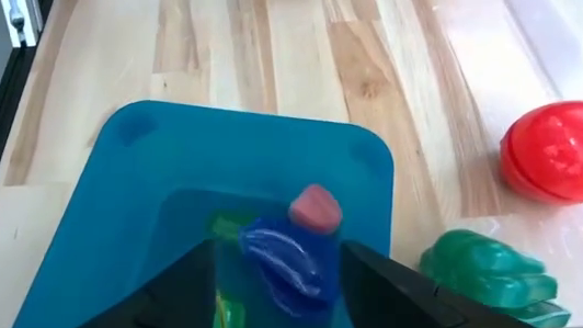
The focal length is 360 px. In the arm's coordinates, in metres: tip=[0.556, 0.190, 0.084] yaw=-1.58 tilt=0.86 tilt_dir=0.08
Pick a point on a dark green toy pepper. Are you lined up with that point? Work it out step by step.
Dark green toy pepper: pixel (483, 271)
Going straight down, the gripper lands at: (290, 302)
Offset right in the picture ≈ 0.081 m
Offset up in the picture ≈ 0.007 m
Picture right, in the arm's axes = (cos(yaw), sin(yaw)) = (cos(-1.58), sin(-1.58)) = (-0.009, -1.000)
Picture up, in the arm's axes = (-sin(yaw), cos(yaw)) = (1.000, -0.009)
Move = offset right · picture right + offset up · picture up = 0.081 · (-0.009, -1.000) + 0.007 · (1.000, -0.009) = (0.006, -0.081) m
Target = tip + move = (0.556, 0.190) + (0.006, -0.081) = (0.562, 0.109) m
Distance to move = √(0.006² + (-0.081)²) = 0.081 m
Lined up (within 0.02 m)? 0.081 ≥ 0.02, so no
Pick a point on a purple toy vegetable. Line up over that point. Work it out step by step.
Purple toy vegetable: pixel (284, 266)
Going straight down, the gripper lands at: (290, 302)
Offset right in the picture ≈ -0.002 m
Offset up in the picture ≈ 0.015 m
Picture right, in the arm's axes = (cos(yaw), sin(yaw)) = (cos(-1.58), sin(-1.58)) = (-0.009, -1.000)
Picture up, in the arm's axes = (-sin(yaw), cos(yaw)) = (1.000, -0.009)
Move = offset right · picture right + offset up · picture up = -0.002 · (-0.009, -1.000) + 0.015 · (1.000, -0.009) = (0.015, 0.002) m
Target = tip + move = (0.556, 0.190) + (0.015, 0.002) = (0.571, 0.192) m
Distance to move = √(0.015² + 0.002²) = 0.015 m
Lined up already (within 0.02 m)? 0.015 < 0.02, so yes
